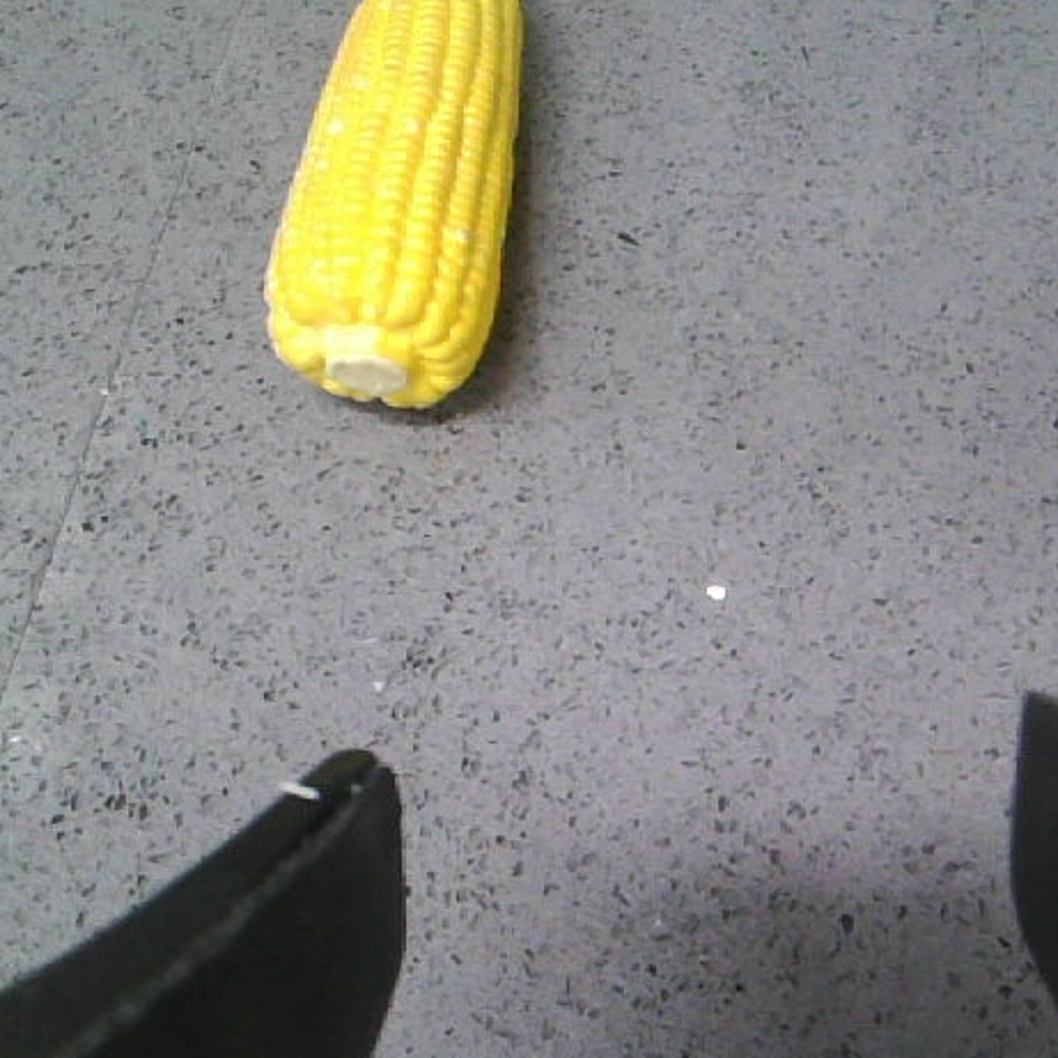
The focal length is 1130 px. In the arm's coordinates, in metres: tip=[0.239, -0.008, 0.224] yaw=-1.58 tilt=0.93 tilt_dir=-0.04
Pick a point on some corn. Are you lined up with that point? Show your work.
Corn: pixel (386, 249)
Spot straight below the gripper: (699, 1015)
Gap right in the picture: about -0.068 m
Gap up in the picture: about 0.146 m
Picture right, in the arm's axes = (cos(yaw), sin(yaw)) = (cos(-1.58), sin(-1.58)) = (-0.009, -1.000)
Picture up, in the arm's axes = (-sin(yaw), cos(yaw)) = (1.000, -0.009)
Move = gap right * picture right + gap up * picture up = -0.068 * (-0.009, -1.000) + 0.146 * (1.000, -0.009) = (0.147, 0.067) m
Target = tip + move = (0.239, -0.008) + (0.147, 0.067) = (0.386, 0.059) m
Distance to move = sqrt(0.147^2 + 0.067^2) = 0.162 m
Lined up (within 0.02 m)? 0.162 >= 0.02, so no
